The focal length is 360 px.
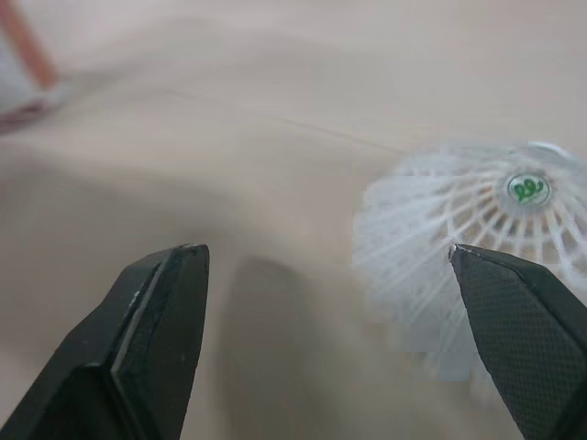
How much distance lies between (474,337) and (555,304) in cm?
2.6

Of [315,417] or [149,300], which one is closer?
[149,300]

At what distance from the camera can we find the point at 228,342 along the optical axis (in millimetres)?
101

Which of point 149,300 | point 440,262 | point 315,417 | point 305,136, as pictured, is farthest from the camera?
point 305,136

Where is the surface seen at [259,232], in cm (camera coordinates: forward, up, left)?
(12.6, -0.4, 1.2)

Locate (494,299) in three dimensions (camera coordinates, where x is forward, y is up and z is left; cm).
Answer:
(7.9, -1.8, -4.5)

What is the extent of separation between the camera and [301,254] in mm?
118

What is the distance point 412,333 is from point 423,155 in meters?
0.074

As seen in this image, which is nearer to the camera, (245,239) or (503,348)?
(503,348)

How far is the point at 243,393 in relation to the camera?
0.292 ft

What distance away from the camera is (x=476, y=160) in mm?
137

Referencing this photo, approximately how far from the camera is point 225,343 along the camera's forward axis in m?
0.101

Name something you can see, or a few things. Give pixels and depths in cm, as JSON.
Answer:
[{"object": "shuttlecock", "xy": [478, 238], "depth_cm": 11.7}]

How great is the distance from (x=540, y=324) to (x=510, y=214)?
66mm

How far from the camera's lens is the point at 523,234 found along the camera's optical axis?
0.115m

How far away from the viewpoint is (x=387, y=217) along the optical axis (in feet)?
0.412

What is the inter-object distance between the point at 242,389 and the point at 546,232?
0.344 feet

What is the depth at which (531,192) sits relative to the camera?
12.3 centimetres
